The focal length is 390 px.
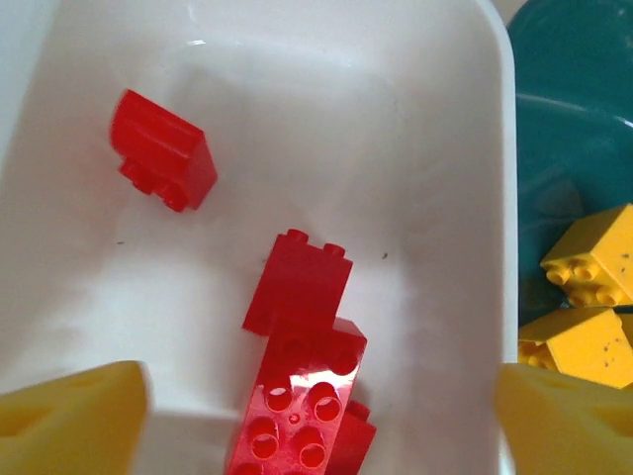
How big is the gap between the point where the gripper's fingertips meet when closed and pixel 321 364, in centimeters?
4.1

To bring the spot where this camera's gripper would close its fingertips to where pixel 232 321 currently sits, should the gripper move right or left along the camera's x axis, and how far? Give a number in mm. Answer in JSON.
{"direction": "left", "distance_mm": 38}

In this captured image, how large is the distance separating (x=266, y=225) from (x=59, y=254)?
0.084 m

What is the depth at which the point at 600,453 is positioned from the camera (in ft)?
0.204

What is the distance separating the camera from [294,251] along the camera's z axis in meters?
0.152

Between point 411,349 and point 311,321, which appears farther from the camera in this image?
point 411,349

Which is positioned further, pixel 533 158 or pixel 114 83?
pixel 533 158

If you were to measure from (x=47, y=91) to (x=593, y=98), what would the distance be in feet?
0.866

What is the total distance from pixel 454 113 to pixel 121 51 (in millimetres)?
146

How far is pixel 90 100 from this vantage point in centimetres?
14.7

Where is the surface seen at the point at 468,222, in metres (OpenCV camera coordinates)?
(0.059, -0.007, 0.151)

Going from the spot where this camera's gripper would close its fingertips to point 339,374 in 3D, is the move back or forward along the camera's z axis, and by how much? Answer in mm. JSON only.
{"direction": "forward", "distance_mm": 40}

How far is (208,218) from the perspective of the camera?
18.2 cm

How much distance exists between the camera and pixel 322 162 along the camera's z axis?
0.198 meters

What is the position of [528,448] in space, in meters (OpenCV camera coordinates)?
(0.045, 0.044, 0.082)

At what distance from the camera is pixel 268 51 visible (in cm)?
20.1

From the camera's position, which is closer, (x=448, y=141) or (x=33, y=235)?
(x=33, y=235)

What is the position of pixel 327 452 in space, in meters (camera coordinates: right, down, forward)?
(0.004, 0.070, 0.129)

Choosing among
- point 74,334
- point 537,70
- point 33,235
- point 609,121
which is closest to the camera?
point 33,235

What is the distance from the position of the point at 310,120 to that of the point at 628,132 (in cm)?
19.2

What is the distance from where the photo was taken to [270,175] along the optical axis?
0.629 feet

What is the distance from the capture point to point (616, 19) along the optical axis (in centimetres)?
17.5

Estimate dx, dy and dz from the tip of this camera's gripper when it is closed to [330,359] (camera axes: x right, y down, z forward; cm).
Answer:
(0.4, 0.7, 4.0)

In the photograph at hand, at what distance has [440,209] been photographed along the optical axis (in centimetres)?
17.4

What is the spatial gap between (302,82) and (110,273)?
132 millimetres

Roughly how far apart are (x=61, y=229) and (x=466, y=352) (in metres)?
0.151

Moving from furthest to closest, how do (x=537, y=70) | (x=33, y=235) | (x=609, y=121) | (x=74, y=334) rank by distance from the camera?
(x=609, y=121), (x=537, y=70), (x=74, y=334), (x=33, y=235)
